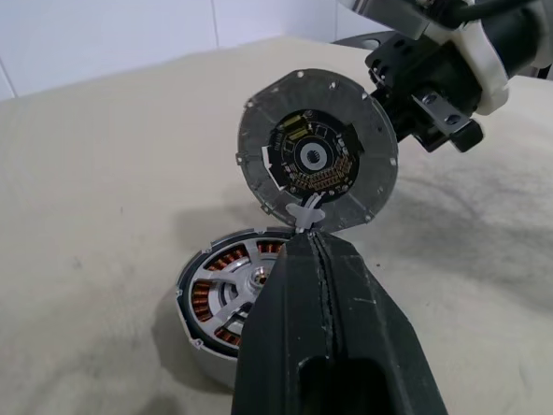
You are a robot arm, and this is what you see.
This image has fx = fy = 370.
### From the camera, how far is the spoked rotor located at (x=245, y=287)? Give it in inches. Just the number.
7

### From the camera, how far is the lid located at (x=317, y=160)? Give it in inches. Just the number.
7

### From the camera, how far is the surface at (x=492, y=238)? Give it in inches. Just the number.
9

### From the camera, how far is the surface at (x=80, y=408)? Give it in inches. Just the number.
6

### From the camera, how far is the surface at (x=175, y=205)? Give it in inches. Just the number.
11

